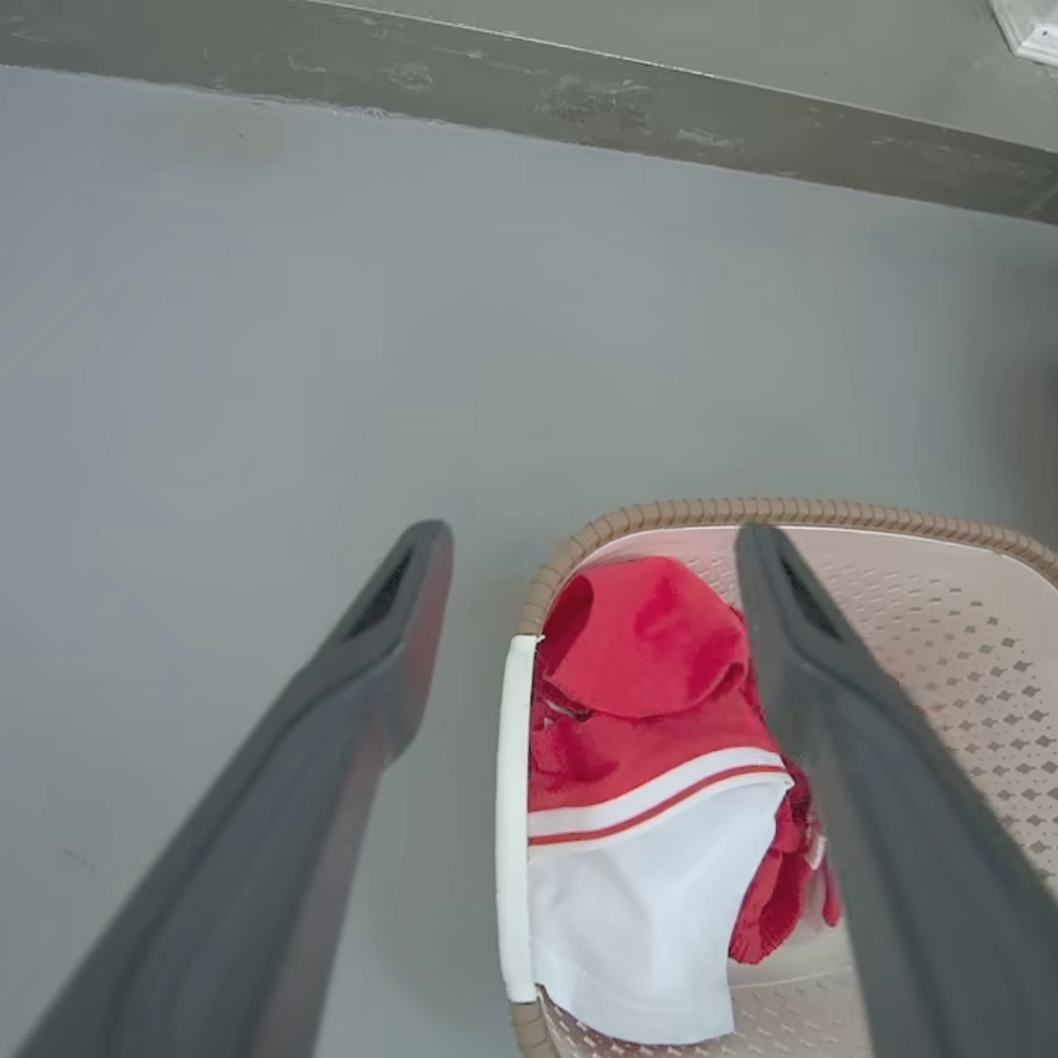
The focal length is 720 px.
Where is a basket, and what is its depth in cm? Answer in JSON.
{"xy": [977, 614], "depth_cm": 36.8}
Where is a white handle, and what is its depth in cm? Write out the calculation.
Pixel: (515, 700)
Opposite edges: (514, 1002), (517, 637)
Span in pixels = √((517 - 514)² + (1002 - 637)²) = 365 px
Actual span ≈ 11.1 cm
Distance from the camera = focal length · actual span / span in pixels = 720 · 11.1 / 365 = 21.9 cm
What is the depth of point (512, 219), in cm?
50.5
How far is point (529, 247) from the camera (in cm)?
50.0
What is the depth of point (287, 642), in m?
0.370
